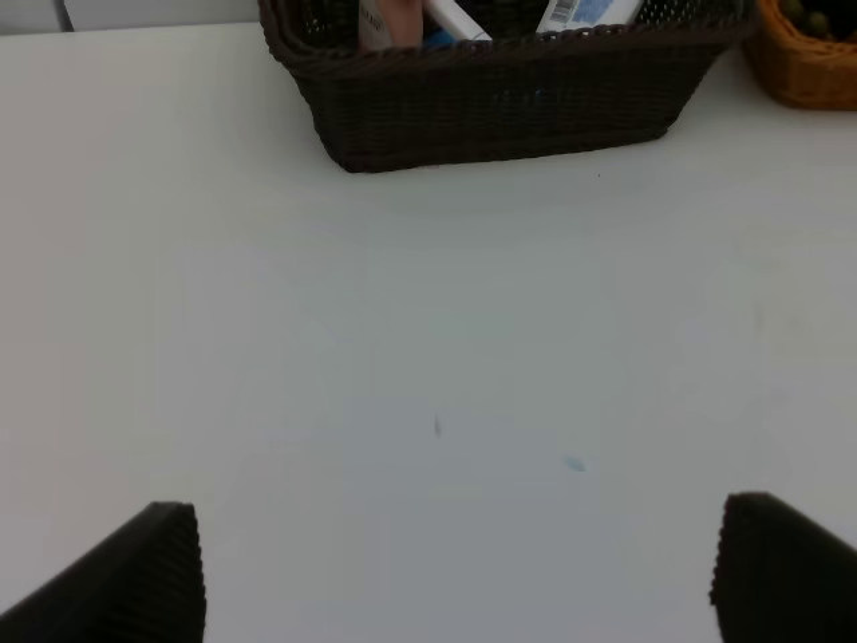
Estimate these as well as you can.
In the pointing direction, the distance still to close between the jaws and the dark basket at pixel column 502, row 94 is 0.378 metres.
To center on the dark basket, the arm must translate right.
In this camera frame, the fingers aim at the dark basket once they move up.
